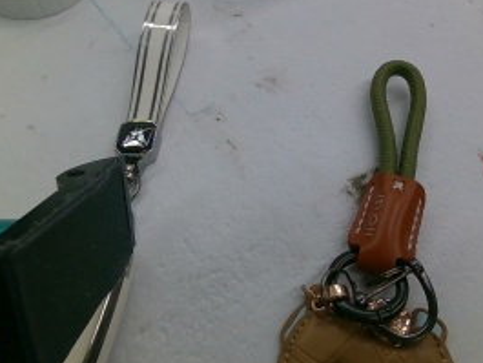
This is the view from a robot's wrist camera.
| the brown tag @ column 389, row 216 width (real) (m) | 0.023 |
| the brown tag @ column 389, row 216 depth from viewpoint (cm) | 14.5 |
